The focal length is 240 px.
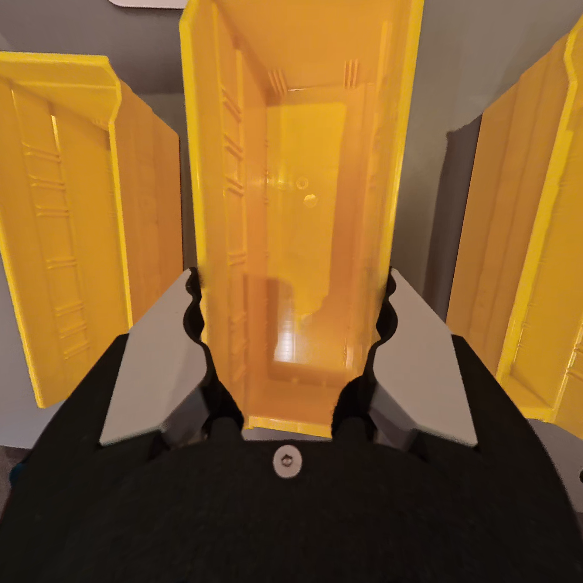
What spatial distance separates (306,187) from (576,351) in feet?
0.902

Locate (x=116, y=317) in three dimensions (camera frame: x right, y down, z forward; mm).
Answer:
(-213, 31, 298)

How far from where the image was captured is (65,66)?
6.18 inches

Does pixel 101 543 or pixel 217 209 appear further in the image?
pixel 217 209

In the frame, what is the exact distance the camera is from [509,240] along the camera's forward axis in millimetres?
173

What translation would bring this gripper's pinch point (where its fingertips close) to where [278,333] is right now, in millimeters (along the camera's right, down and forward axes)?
(-14, 58, 100)

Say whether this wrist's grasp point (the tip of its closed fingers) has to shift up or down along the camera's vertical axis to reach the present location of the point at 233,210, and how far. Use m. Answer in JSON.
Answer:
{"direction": "up", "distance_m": 0.041}

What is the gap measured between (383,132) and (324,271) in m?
0.118

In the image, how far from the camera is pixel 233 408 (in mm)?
174

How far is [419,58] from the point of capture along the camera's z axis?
217 mm

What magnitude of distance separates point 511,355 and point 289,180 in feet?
0.997

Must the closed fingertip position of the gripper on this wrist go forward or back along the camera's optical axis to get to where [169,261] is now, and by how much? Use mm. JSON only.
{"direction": "forward", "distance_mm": 101}

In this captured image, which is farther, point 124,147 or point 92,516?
point 124,147

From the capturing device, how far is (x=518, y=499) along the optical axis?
0.157 ft

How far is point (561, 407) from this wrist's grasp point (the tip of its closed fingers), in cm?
28.6

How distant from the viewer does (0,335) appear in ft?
1.130

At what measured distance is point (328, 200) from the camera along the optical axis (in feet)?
0.712

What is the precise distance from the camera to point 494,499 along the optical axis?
0.157 ft

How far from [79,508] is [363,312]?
0.163m

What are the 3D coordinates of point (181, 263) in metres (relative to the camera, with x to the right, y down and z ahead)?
(-0.127, -0.033, 0.281)

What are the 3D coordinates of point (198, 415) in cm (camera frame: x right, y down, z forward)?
(-2.6, 3.5, 6.8)

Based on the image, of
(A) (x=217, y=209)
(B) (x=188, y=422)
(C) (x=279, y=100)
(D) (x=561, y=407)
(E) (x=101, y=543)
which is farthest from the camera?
(D) (x=561, y=407)

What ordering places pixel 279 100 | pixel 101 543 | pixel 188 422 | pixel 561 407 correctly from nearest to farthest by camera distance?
pixel 101 543 < pixel 188 422 < pixel 279 100 < pixel 561 407

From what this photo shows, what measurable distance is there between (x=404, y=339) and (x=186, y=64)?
0.160 m

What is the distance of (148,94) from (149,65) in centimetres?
2.4

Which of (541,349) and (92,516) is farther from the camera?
(541,349)

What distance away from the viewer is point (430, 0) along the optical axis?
0.203m
